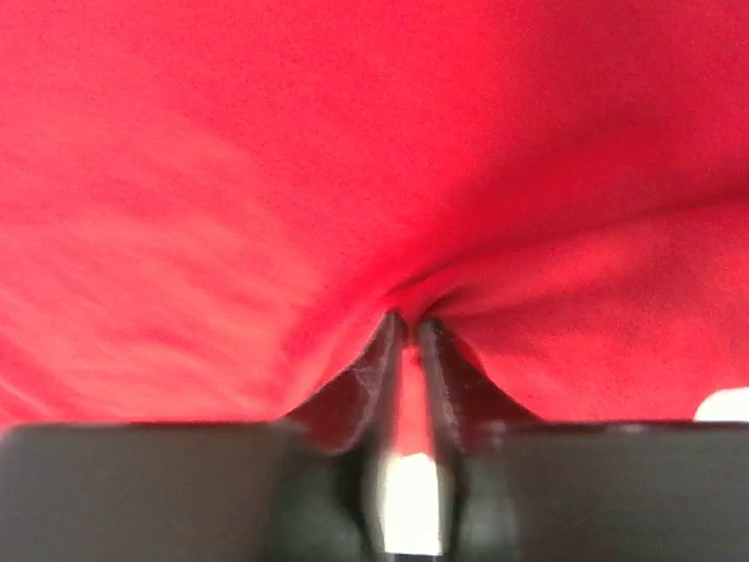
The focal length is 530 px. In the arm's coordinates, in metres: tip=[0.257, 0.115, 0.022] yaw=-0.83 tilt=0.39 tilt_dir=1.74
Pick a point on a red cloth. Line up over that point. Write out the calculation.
Red cloth: at (394, 104)
Where the gripper would land: (423, 300)
Gap right in the picture ~ -0.008 m
Gap up in the picture ~ 0.059 m
Picture right, in the arm's axes = (cos(yaw), sin(yaw)) = (cos(-0.83), sin(-0.83)) = (0.675, -0.738)
Picture up, in the arm's axes = (-sin(yaw), cos(yaw)) = (0.738, 0.675)
Move = gap right * picture right + gap up * picture up = -0.008 * (0.675, -0.738) + 0.059 * (0.738, 0.675) = (0.038, 0.046) m
Target = tip + move = (0.257, 0.115) + (0.038, 0.046) = (0.295, 0.161) m
Distance to move = sqrt(0.038**2 + 0.046**2) = 0.060 m
Lined up to begin with (within 0.02 m)? 0.060 >= 0.02, so no
